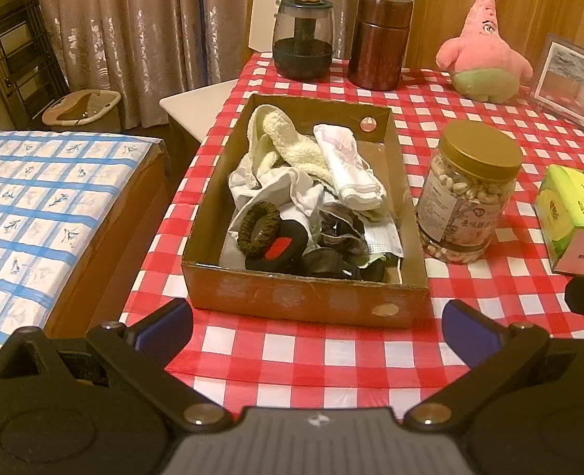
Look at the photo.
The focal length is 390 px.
| the cream fluffy sock observed depth | 16.8 in |
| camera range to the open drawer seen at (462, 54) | open drawer not found |
| distance camera to the brown scrunchie | 15.4 in |
| distance from camera to the shallow cardboard box seen at (308, 295) | 12.8 in |
| the folded white cloth seen at (349, 171) observed depth | 15.8 in |
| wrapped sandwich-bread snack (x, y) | not in the image |
